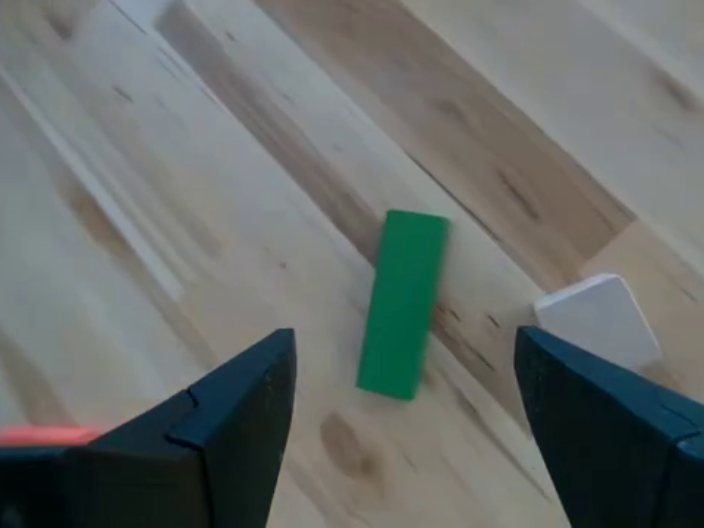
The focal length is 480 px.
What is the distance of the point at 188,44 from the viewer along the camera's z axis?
0.24m

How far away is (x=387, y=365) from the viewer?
0.19 m

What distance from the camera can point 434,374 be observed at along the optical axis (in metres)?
0.20

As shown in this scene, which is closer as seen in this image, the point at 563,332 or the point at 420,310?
the point at 563,332

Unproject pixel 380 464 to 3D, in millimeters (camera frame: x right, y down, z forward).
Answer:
(13, 88, 208)

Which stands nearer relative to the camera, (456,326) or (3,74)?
(456,326)

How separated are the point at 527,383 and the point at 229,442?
6.1 cm

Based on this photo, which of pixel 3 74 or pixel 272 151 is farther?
pixel 3 74

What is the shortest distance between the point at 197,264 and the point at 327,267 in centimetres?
7.0

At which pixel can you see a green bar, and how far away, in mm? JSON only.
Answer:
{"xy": [404, 305], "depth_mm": 189}

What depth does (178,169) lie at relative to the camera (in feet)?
0.80

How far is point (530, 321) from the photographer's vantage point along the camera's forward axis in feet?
0.62

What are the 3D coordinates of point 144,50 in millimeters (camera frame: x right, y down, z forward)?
(-109, -112, 252)

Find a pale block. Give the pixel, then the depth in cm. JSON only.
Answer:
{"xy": [597, 319], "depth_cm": 15.6}

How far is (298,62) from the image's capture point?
8.78 inches

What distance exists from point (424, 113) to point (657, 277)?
113 mm

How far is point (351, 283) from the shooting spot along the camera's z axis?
21.4 centimetres

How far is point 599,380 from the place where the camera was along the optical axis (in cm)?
7.6

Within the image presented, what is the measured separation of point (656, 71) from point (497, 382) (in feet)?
0.44
